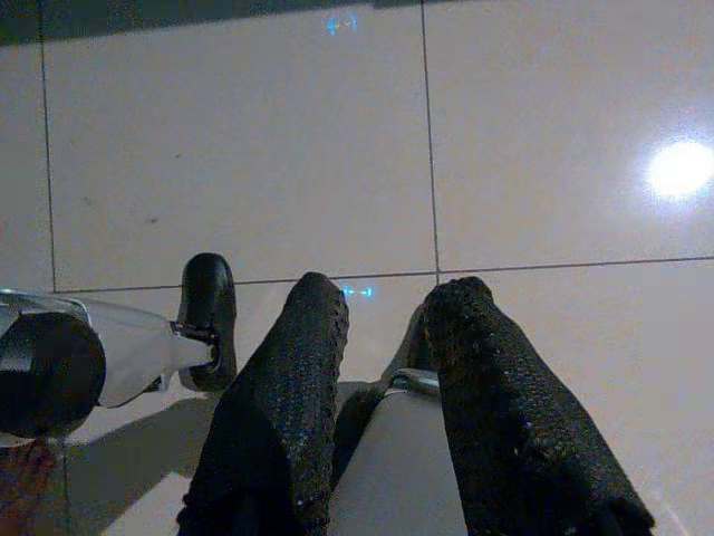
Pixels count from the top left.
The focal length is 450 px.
Who's closer to the camera, the spot at [76, 341] or the spot at [658, 424]?
=> the spot at [76, 341]
Estimate the distance that separates the spot at [200, 355] and the spot at [76, 341].
=> approx. 227mm
What's the as-the-crow-flies distance from the spot at [637, 120] to the spot at [47, 290]?
=> approx. 868mm
What distance is the spot at [200, 355] from the camera at?
=> approx. 532mm
Distance between the spot at [658, 424] and the spot at [502, 96] please
=> approx. 478mm
What's the distance from my viewpoint to the spot at [707, 24]?
=> approx. 585mm
How far back from the lens is the spot at [502, 96]?
=> approx. 608mm
